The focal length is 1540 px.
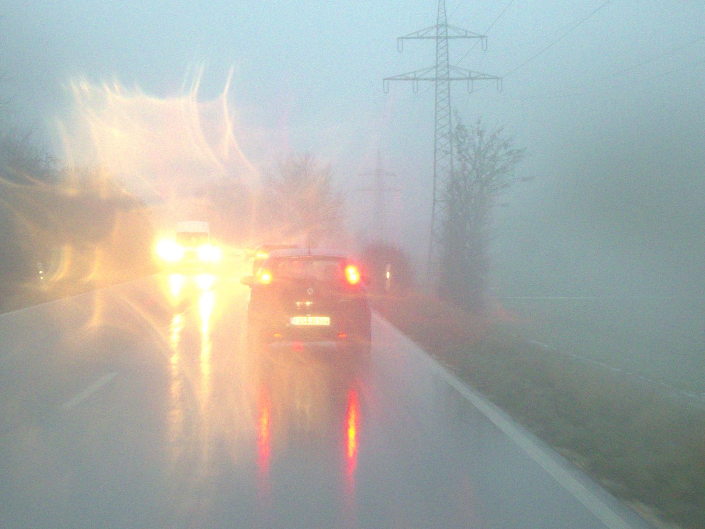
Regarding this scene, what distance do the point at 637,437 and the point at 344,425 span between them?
26.5ft

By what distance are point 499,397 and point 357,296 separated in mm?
4128

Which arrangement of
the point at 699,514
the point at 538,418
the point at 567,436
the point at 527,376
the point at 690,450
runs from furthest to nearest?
the point at 527,376 → the point at 538,418 → the point at 567,436 → the point at 690,450 → the point at 699,514

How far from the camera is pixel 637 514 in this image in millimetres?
8863

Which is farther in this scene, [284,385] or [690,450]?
[284,385]

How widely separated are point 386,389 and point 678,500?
400 inches

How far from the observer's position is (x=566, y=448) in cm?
1157

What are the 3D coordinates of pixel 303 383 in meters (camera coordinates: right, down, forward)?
(-0.63, 1.50, 19.56)

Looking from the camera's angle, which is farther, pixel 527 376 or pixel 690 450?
pixel 527 376

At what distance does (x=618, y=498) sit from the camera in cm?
950

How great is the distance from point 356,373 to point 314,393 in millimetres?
581

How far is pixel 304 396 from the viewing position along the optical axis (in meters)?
19.5

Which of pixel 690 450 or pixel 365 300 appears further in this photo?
pixel 365 300

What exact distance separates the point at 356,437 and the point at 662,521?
10.9m

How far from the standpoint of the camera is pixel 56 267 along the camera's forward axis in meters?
41.8

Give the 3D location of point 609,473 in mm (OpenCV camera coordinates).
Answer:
(1765, 1427, 10627)

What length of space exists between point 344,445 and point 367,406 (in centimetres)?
58

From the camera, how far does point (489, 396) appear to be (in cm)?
1568

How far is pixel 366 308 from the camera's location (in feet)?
65.0

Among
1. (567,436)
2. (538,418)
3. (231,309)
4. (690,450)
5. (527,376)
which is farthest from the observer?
(231,309)

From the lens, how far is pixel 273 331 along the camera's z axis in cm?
1951

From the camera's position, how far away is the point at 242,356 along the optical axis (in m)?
19.4

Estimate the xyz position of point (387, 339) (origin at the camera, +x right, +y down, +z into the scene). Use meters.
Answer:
(0.44, 0.95, 19.57)
